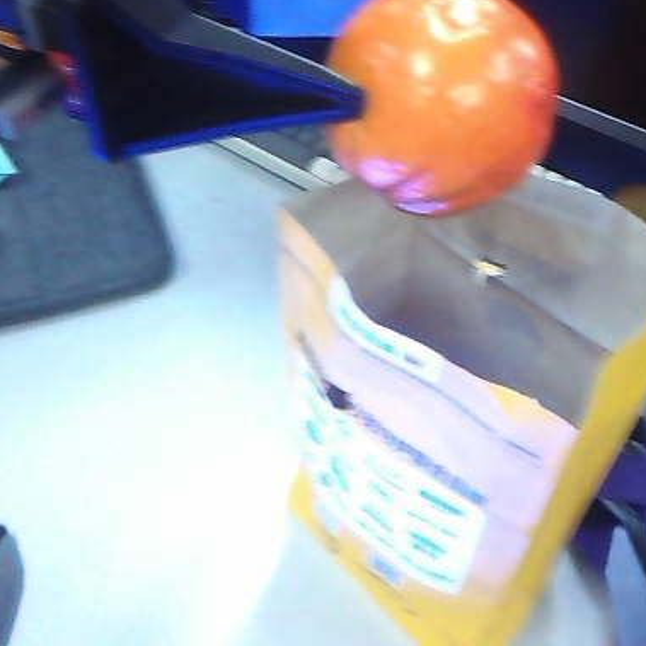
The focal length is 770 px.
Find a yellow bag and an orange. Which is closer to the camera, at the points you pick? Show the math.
Yellow bag: at (479, 351), depth ≈ 41.9 cm
Orange: at (454, 67), depth ≈ 22.9 cm
Comparison: 22.9 < 41.9
Closer: orange
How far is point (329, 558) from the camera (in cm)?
49.2
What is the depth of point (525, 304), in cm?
37.9
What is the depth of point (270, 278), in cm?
65.7
